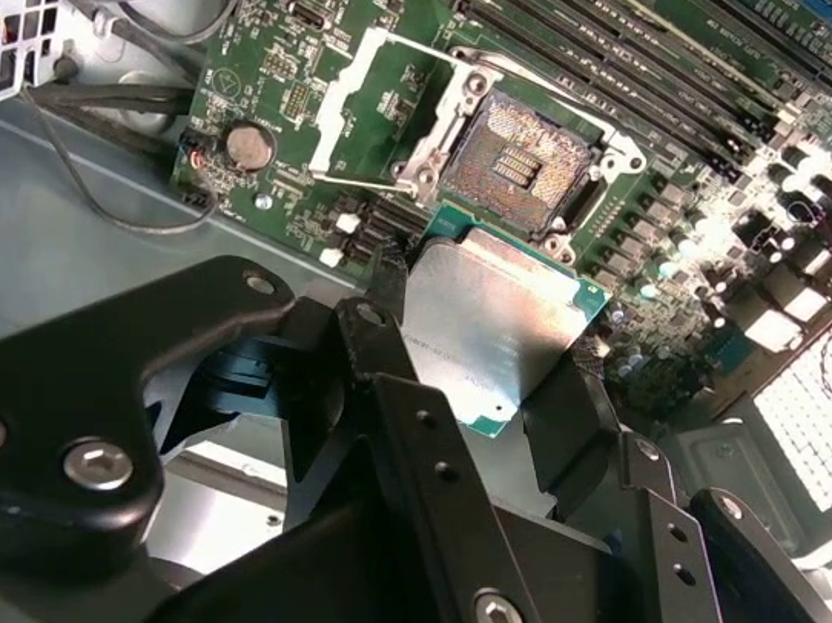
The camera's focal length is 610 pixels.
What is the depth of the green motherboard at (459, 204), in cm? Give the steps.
Physical span ~ 29.0 cm
Edges: (221, 204), (823, 204)
Span in the image = 823 - 221 = 602 px
Depth = focal length * physical span / span in the image = 610 * 29.0 / 602 = 29.4 cm
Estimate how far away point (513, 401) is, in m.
0.155
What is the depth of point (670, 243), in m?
0.304
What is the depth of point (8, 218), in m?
0.233
